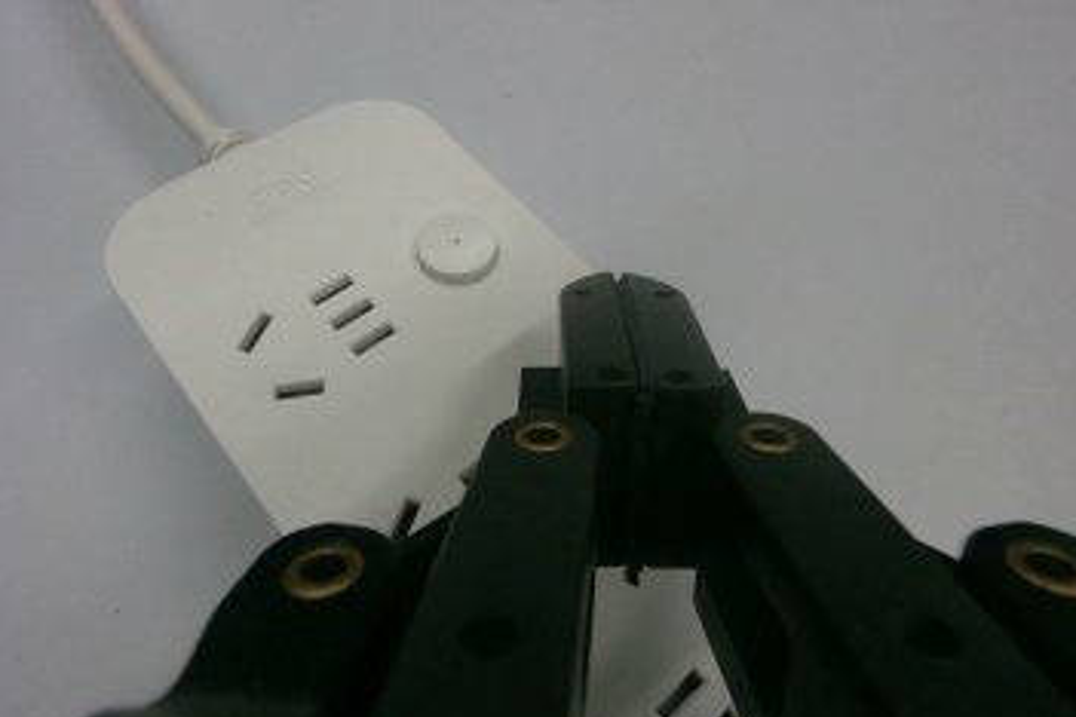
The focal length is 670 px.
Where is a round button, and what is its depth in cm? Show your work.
Position in the image: (458, 252)
Endpoints: (418, 249), (498, 249)
Span in the image = 498 - 418 = 80 px
Real span ≈ 1.4 cm
Depth = focal length × real span / span in the image = 670 × 1.4 / 80 = 11.7 cm
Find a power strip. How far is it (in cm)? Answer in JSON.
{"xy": [341, 274], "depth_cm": 11.7}
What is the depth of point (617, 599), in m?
0.084
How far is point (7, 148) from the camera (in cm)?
16.7
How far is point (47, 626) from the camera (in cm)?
11.5
